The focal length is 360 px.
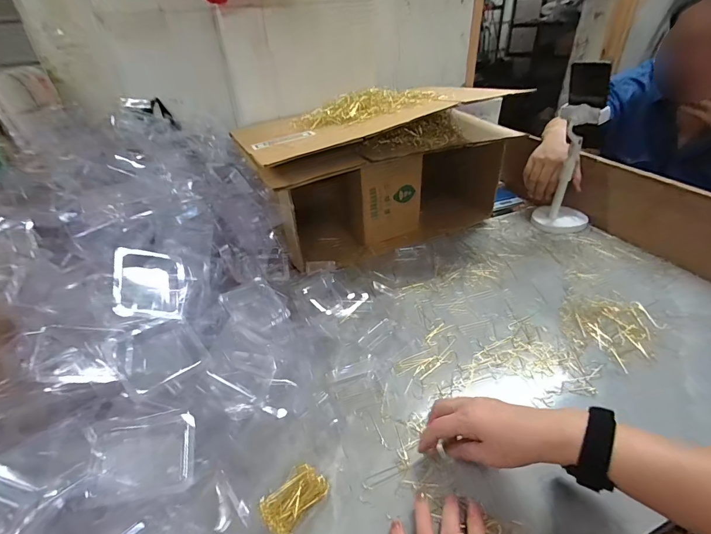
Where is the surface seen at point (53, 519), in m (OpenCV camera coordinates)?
(-0.293, 0.245, 0.342)

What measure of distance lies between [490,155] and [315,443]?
2.324 feet

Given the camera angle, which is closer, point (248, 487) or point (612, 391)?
point (248, 487)

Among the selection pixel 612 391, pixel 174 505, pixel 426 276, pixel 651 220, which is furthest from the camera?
pixel 651 220

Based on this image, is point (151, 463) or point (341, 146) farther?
point (341, 146)

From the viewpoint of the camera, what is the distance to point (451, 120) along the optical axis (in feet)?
2.441

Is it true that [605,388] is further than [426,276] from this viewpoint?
No

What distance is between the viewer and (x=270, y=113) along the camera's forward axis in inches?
34.15

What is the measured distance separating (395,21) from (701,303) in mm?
982

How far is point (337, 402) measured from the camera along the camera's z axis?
490 mm

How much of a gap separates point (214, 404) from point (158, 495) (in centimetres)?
10.5

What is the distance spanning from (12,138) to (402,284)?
68.3 centimetres

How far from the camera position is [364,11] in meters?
0.866

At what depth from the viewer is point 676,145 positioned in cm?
113.8

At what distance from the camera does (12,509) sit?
1.079ft

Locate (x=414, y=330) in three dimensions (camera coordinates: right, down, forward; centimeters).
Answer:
(9.9, 10.6, 59.8)

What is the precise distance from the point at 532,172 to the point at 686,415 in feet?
1.996

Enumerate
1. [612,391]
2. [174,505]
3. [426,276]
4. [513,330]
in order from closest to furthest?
[174,505], [612,391], [513,330], [426,276]

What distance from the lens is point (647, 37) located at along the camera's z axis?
156.2cm

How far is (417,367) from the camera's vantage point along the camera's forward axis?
1.751 ft

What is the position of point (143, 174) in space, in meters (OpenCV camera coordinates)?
(-0.332, -0.144, 0.564)

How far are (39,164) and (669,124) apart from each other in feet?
5.423

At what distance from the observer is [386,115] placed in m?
0.686
